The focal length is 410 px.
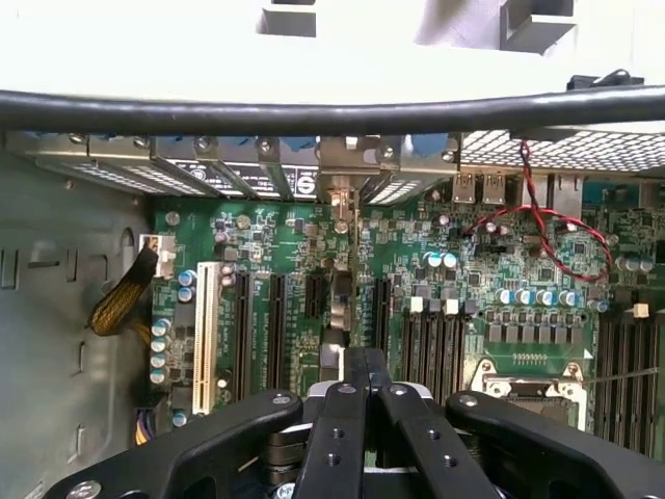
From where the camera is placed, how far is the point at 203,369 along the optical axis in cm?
23.2

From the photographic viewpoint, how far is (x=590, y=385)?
0.254 m

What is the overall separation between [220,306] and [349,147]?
144 millimetres

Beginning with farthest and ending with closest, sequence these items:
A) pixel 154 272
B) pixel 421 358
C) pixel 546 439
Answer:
pixel 421 358
pixel 154 272
pixel 546 439

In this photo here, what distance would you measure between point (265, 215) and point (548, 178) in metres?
0.162

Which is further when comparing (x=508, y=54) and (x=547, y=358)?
(x=547, y=358)

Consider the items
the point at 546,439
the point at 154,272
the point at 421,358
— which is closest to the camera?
the point at 546,439

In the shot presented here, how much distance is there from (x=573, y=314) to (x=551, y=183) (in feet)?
0.284

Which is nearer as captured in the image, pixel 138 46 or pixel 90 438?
pixel 138 46

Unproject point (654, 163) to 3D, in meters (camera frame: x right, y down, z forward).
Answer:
(0.155, -0.043, 0.194)

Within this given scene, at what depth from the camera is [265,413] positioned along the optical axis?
100mm

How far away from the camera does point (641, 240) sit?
255mm

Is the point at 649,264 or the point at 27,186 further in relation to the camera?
the point at 649,264

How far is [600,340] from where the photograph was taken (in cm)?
25.2

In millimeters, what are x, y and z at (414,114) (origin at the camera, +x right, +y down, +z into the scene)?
(19, -32, 94)

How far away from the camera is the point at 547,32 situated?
237 millimetres

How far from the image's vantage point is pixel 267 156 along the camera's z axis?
0.136m

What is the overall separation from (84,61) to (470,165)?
17.9 centimetres

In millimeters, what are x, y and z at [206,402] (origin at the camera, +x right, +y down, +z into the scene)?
(-71, 84, 231)

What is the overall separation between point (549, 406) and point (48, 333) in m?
0.270

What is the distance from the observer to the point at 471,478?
72 millimetres

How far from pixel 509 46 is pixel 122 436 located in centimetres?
32.8

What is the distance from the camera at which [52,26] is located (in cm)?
8.9
